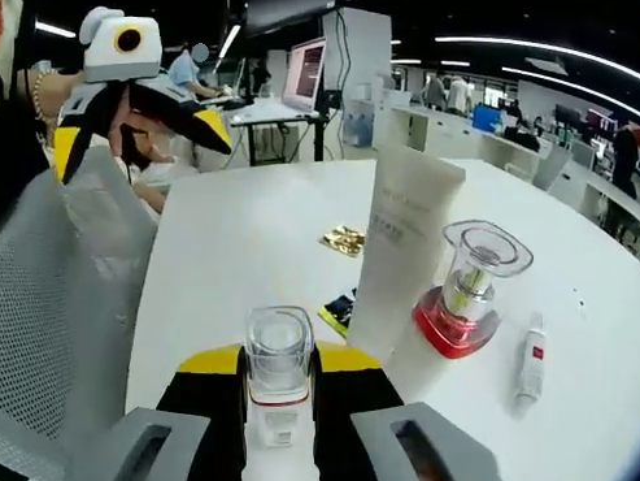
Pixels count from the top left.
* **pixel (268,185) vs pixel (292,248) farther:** Pixel (268,185).
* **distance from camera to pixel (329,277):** 34.0 centimeters.
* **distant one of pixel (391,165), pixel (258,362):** Pixel (391,165).
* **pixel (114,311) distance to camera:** 25.1 centimeters.
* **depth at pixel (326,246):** 39.9 centimeters.
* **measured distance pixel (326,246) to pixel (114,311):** 29.9 centimeters.
